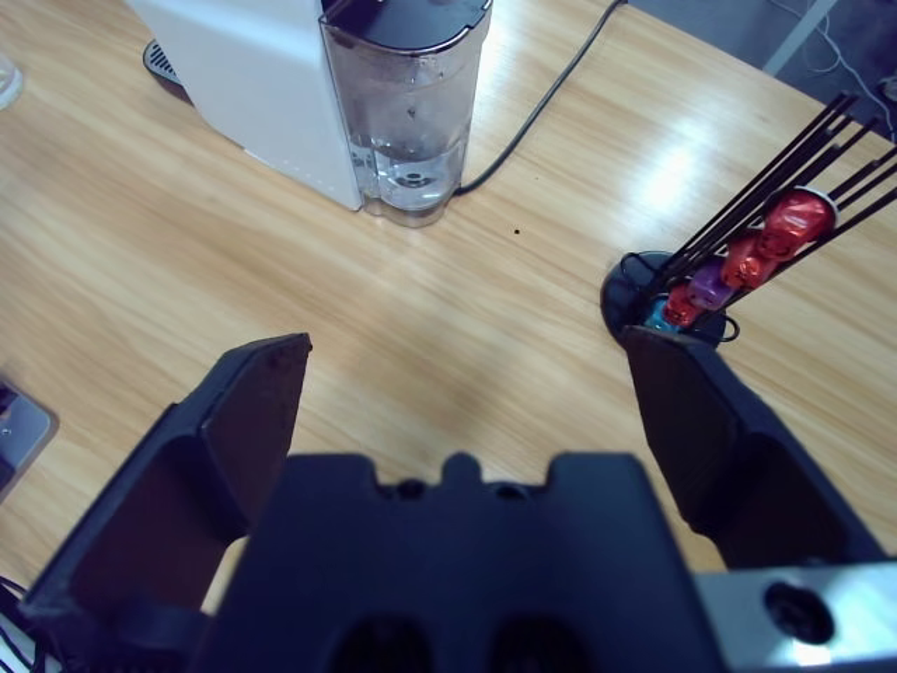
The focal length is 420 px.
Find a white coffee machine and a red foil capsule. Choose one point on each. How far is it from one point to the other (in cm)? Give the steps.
White coffee machine: at (346, 94), depth ≈ 26.1 cm
Red foil capsule: at (802, 216), depth ≈ 21.3 cm
Difference across the image ≈ 26.5 cm
Depth difference = 26.1 - 21.3 = 4.8 cm
Distance = √(difference across the image² + depth difference²) = √(26.5² + 4.8²) = 26.9 cm
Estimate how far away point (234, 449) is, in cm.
8.0
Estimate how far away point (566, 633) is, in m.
0.041
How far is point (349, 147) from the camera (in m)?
0.312
